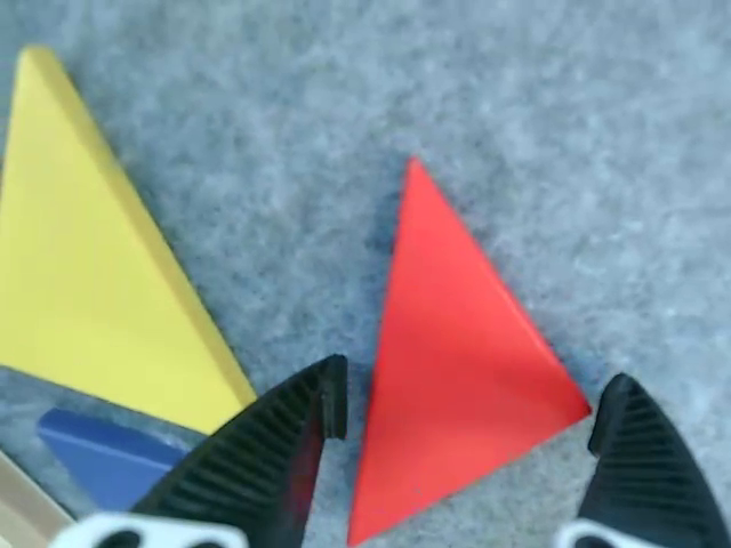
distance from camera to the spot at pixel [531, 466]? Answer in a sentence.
In camera coordinates, the spot at pixel [531, 466] has a depth of 0.129 metres.
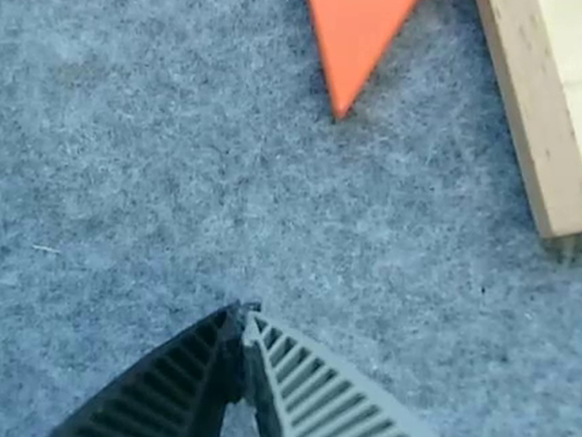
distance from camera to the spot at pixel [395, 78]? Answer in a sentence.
In camera coordinates, the spot at pixel [395, 78] has a depth of 0.135 metres.
